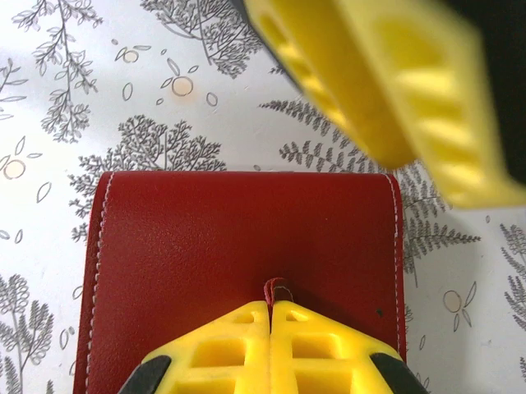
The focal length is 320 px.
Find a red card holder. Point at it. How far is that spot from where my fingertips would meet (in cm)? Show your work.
Where the fingertips would meet: pixel (269, 318), depth ≈ 9.3 cm
Red card holder: pixel (239, 247), depth ≈ 10.0 cm
Forward = object depth - fingertip depth = 10.0 - 9.3 = 0.7 cm
Right of the fingertips ≈ -0.9 cm
Down from the fingertips ≈ -2.0 cm
Total distance = sqrt(forward^2 + right^2 + down^2) = sqrt(0.7^2 + (-0.9)^2 + (-2.0)^2) = 2.3 cm
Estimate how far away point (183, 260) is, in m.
0.098
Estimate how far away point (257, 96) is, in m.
0.140
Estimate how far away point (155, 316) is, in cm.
9.5
